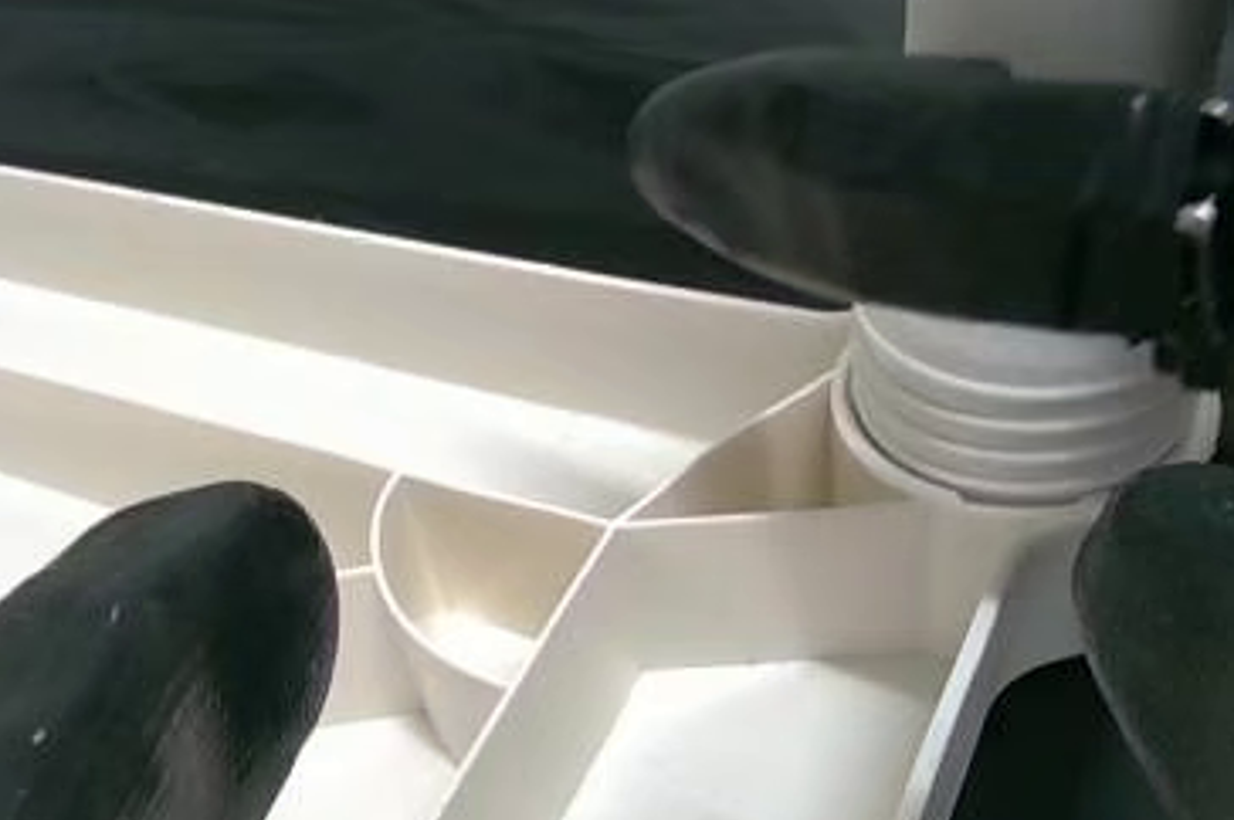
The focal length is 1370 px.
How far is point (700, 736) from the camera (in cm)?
19.1
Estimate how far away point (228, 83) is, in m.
0.422
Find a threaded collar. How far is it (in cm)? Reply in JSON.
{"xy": [1005, 404], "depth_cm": 16.3}
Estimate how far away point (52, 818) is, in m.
0.061
